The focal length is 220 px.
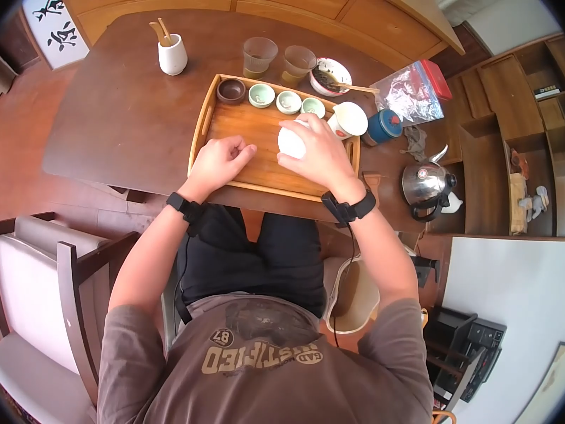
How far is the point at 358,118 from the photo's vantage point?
426mm

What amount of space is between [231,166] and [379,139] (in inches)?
14.36

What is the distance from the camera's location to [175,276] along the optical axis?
1.768 feet

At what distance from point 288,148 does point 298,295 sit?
0.358 meters

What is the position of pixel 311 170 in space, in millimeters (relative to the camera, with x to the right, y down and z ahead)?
(47, -66, 342)

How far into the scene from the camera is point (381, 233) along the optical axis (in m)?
0.326

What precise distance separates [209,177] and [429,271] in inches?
71.54

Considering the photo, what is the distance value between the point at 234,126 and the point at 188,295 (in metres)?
0.408

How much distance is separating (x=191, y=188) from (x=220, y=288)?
0.258m

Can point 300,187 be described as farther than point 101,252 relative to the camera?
No

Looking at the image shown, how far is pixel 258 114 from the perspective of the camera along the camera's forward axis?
1.481ft

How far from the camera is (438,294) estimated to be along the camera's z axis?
1.545 meters

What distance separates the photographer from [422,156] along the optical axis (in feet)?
1.905

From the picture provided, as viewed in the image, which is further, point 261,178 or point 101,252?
point 101,252

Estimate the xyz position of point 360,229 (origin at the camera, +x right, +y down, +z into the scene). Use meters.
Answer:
(0.129, 0.029, 0.346)

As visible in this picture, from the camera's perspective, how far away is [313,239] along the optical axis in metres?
0.628

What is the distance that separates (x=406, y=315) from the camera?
0.274 m

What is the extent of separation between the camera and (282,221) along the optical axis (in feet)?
1.939

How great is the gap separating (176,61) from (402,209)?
712mm

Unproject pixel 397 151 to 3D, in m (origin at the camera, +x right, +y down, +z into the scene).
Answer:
(0.346, -0.183, 0.571)
